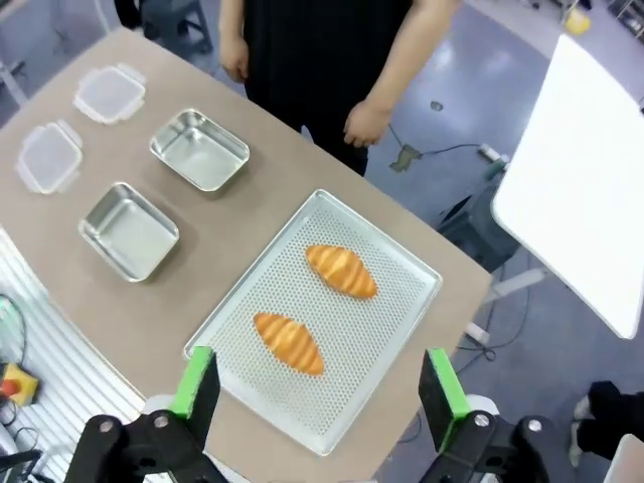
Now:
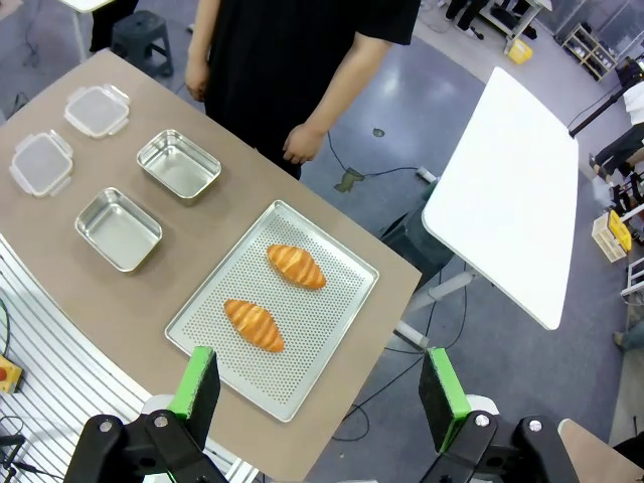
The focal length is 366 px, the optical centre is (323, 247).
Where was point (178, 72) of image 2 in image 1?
[216, 50]
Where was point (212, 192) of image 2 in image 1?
[241, 182]
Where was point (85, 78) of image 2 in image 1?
[97, 59]
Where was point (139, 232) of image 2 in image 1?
[154, 233]
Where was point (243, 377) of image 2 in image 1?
[274, 404]
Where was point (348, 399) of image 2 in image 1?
[398, 430]
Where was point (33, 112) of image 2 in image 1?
[44, 101]
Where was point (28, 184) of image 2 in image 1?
[35, 181]
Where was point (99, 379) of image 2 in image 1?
[118, 394]
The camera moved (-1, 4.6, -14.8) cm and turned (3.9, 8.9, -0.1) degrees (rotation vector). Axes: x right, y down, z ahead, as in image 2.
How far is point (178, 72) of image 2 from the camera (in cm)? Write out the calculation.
Match in image 1: (216, 50)
Lens distortion: too large to triangulate
Estimated depth ≈ 206.9 cm
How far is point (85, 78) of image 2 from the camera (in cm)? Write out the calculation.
Match in image 1: (97, 59)
Lens distortion: too large to triangulate
Estimated depth ≈ 84.0 cm
